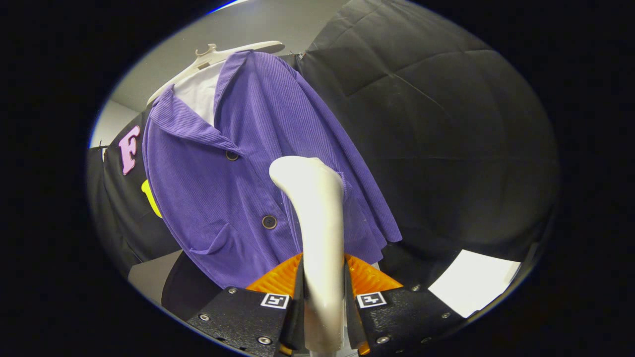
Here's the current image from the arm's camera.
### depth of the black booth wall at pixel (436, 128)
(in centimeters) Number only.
40.9

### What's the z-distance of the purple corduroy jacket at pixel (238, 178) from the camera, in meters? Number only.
0.214

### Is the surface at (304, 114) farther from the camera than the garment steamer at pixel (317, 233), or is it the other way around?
surface at (304, 114)

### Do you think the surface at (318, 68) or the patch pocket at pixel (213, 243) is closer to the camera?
patch pocket at pixel (213, 243)

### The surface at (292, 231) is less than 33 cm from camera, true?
Yep.

